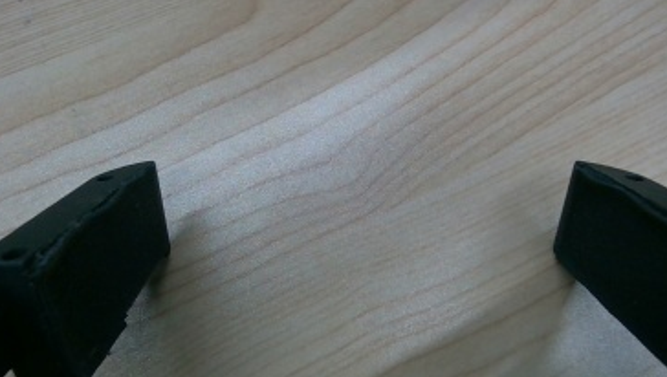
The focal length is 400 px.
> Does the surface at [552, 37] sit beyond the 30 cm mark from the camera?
no
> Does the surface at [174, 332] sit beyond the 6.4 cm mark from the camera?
yes
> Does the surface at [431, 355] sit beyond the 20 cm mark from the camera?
no
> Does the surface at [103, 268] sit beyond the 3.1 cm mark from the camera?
yes
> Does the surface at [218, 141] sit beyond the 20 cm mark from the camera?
no
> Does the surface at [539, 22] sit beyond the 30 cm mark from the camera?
no
